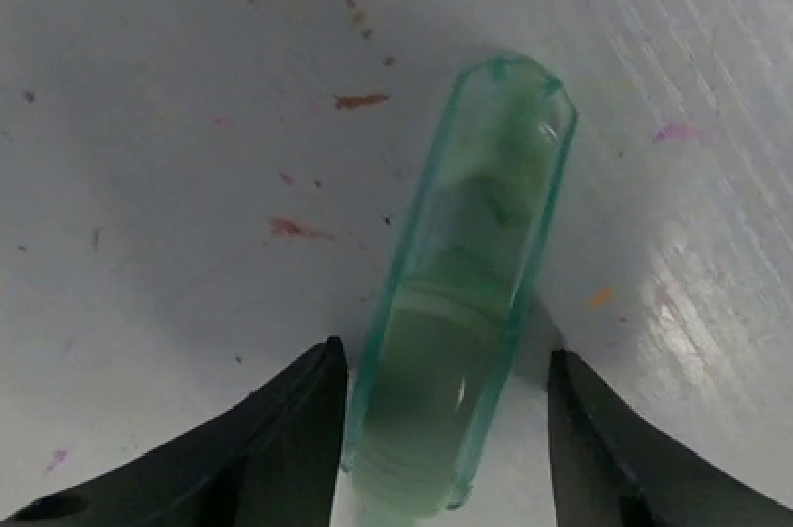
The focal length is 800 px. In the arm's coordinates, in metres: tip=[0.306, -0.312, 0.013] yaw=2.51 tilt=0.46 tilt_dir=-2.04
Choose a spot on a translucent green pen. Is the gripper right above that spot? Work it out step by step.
Translucent green pen: at (452, 289)
Spot straight below the gripper: (447, 367)
Offset right in the picture ≈ 0.003 m
Offset up in the picture ≈ 0.022 m
Picture right, in the arm's axes = (cos(yaw), sin(yaw)) = (cos(2.51), sin(2.51)) = (-0.807, 0.590)
Picture up, in the arm's axes = (-sin(yaw), cos(yaw)) = (-0.590, -0.807)
Move = offset right × picture right + offset up × picture up = 0.003 × (-0.807, 0.590) + 0.022 × (-0.590, -0.807) = (-0.015, -0.016) m
New position = tip + move = (0.306, -0.312) + (-0.015, -0.016) = (0.291, -0.328) m
Distance to move = √((-0.015)² + (-0.016)²) = 0.022 m
Lined up (within 0.02 m)? 0.022 ≥ 0.02, so no
